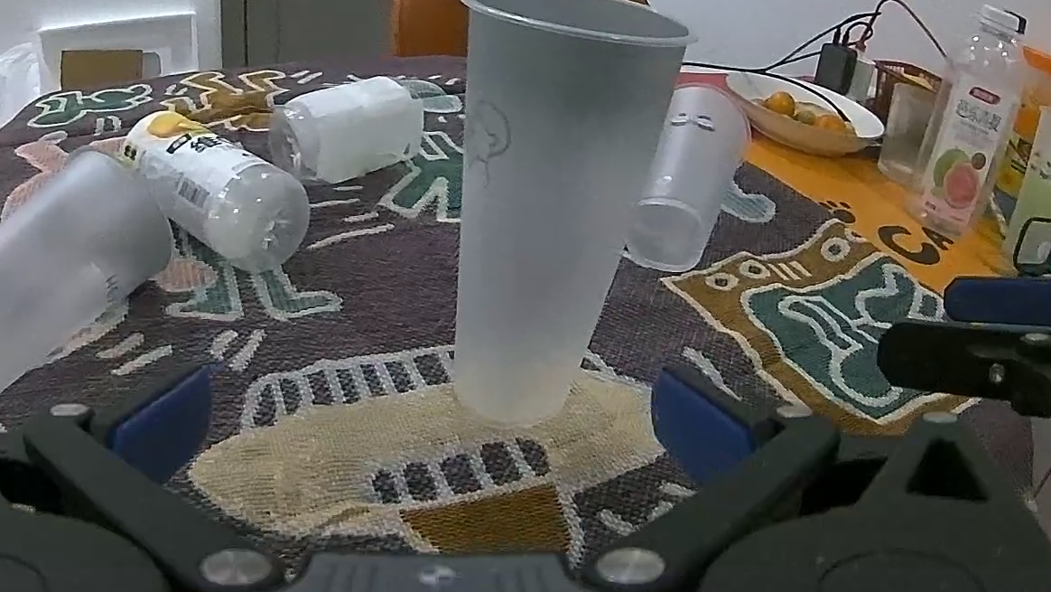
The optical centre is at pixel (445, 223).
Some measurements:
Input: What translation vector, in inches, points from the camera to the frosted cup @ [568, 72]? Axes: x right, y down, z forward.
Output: (1.6, -1.7, 7.9)
